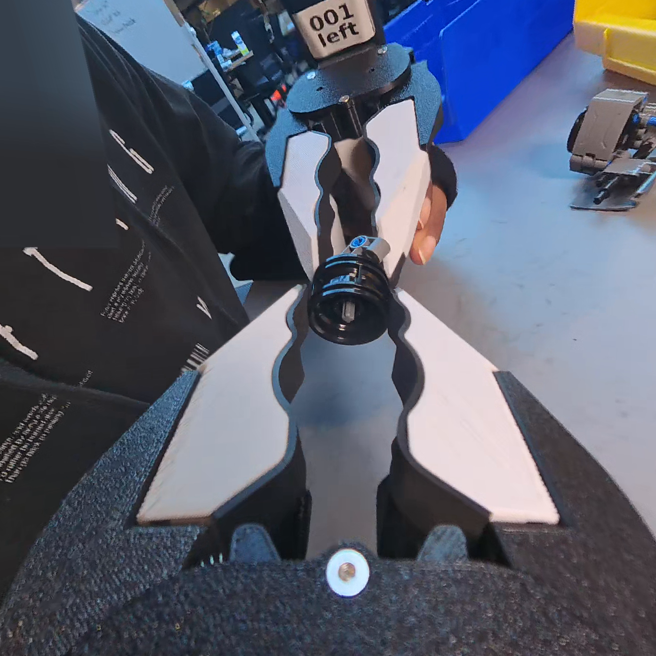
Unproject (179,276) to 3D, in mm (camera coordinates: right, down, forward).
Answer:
(-112, -39, 295)

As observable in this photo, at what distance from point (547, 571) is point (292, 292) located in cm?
9.7

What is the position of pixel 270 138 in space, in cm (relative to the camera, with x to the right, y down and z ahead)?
(-3.2, -10.7, 21.6)

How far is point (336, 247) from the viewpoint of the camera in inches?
7.31

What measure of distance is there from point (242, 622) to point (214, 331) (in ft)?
0.886

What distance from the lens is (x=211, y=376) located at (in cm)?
9.3

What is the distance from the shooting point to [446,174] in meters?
0.231

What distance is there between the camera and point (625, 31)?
0.271 meters

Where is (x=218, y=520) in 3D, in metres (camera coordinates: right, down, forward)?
(-0.018, 0.032, 0.064)

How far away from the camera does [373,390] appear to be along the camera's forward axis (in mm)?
227

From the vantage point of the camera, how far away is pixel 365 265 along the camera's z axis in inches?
5.39

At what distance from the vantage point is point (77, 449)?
196 mm

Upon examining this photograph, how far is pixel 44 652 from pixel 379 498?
14.8cm

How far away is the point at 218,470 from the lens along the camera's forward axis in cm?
7.1

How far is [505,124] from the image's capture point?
379 millimetres

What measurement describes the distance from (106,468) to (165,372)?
0.186 meters
